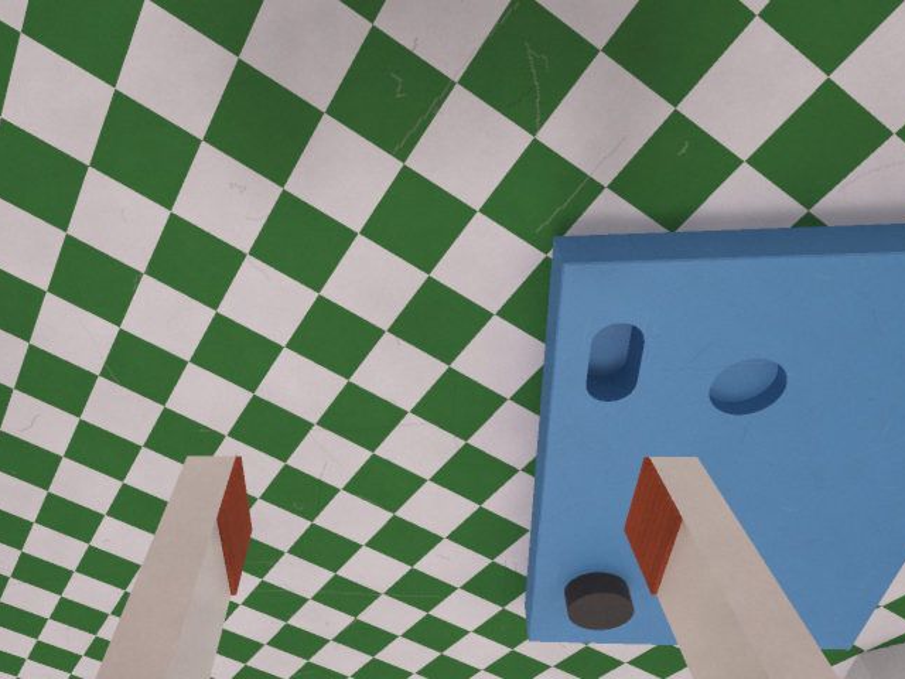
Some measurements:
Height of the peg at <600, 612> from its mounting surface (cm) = 0.9
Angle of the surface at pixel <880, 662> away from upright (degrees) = 0
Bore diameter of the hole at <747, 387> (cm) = 2.1
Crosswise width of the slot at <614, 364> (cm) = 1.4
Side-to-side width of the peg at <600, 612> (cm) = 2.4
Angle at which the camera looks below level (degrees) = 55
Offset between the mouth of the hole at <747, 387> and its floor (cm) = 0.6
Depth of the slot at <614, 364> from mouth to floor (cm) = 1.2
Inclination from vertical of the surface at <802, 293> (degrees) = 90
